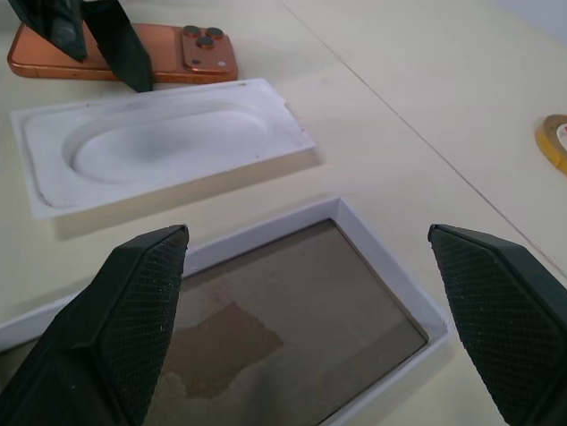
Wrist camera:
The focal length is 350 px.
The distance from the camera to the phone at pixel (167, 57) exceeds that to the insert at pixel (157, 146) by 45 millimeters.
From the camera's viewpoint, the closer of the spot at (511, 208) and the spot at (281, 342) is the spot at (281, 342).
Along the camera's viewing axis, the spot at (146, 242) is 80 millimeters out.
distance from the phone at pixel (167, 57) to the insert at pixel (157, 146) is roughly 92 millimeters
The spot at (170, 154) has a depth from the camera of 232 millimeters.
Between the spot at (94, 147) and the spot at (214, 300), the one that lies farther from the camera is the spot at (94, 147).
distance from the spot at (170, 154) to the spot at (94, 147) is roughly 48 millimeters
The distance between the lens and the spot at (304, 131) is 272 millimeters.
